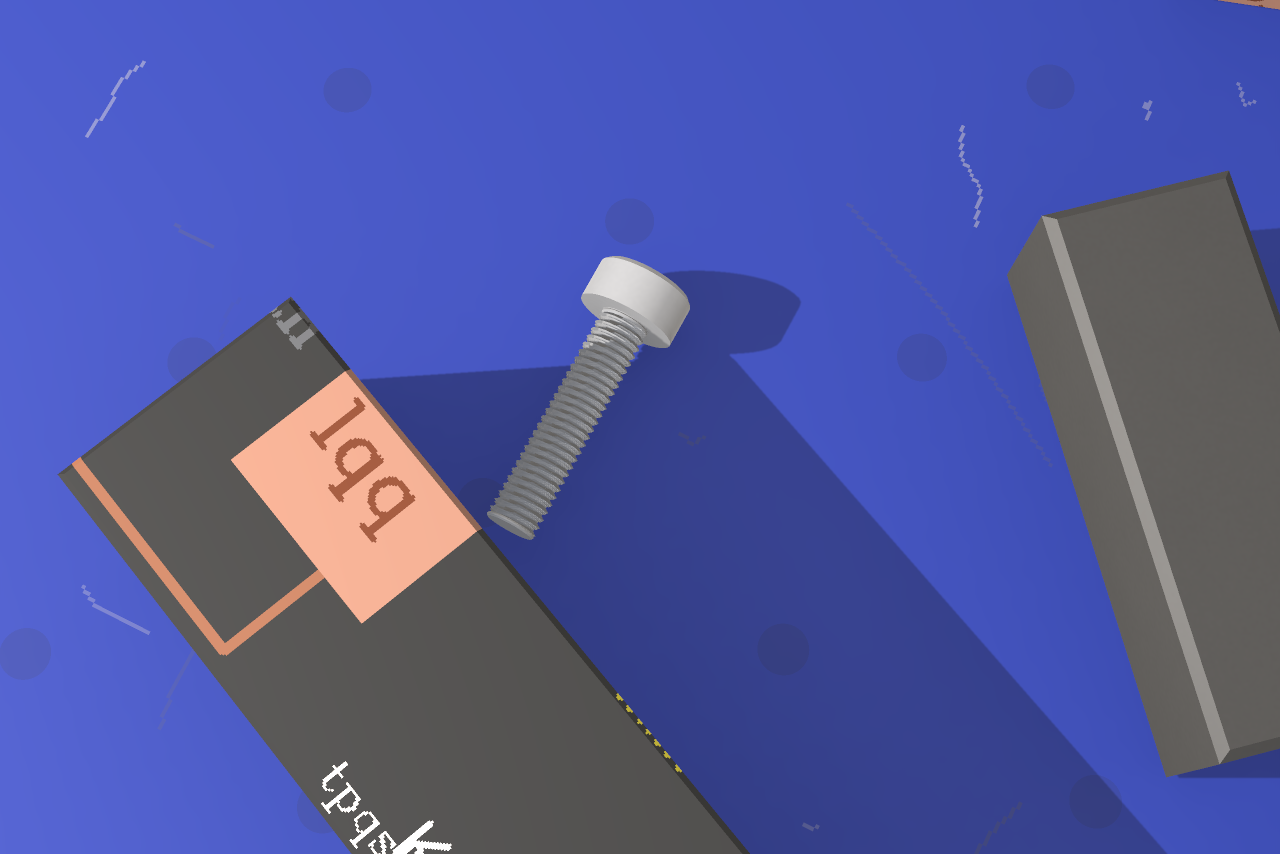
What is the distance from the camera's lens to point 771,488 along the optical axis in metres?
0.288

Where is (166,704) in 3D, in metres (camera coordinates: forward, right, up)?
(0.280, -0.069, -0.041)

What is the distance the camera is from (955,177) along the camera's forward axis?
300mm

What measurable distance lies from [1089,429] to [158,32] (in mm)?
158

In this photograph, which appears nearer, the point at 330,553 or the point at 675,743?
the point at 330,553

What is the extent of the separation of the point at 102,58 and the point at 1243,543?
0.620ft

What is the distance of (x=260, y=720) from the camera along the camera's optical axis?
237 mm

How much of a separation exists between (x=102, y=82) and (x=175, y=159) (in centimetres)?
1.8

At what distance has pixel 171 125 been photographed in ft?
0.991

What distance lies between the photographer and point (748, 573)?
0.934 ft

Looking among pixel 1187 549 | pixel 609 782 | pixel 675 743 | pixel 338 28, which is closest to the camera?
pixel 609 782

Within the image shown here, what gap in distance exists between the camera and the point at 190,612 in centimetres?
24.1

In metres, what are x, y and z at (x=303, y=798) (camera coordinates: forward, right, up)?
(0.277, -0.049, -0.054)

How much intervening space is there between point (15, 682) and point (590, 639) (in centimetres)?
8.5

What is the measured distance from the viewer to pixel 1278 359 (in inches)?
10.35

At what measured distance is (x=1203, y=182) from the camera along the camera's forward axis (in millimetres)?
269

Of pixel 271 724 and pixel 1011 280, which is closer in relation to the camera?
pixel 271 724
